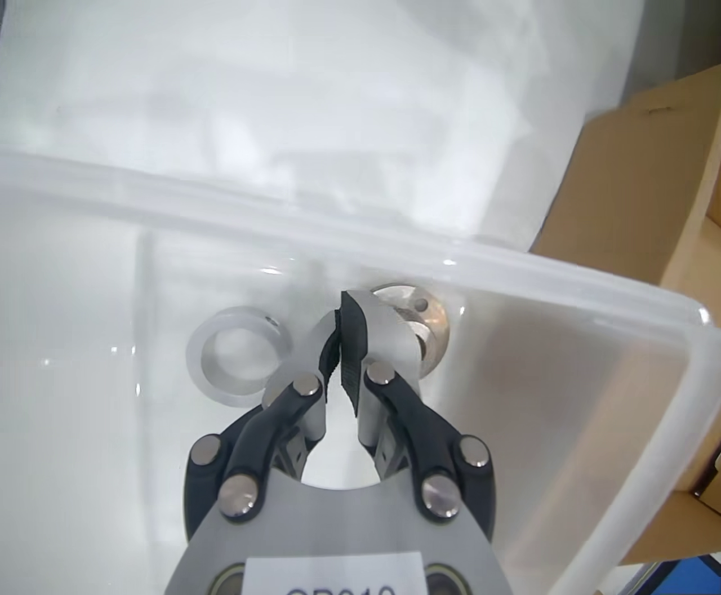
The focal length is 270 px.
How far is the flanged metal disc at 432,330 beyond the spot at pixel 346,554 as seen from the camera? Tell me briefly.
Approximately 10.1cm.
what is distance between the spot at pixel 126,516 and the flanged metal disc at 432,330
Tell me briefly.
Just about 24.2cm.
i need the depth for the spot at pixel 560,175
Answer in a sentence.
It's about 14.1cm away.
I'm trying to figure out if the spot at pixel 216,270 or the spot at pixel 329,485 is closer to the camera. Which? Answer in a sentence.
The closer one is the spot at pixel 216,270.
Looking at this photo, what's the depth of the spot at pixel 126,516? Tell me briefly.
17.4cm or so.
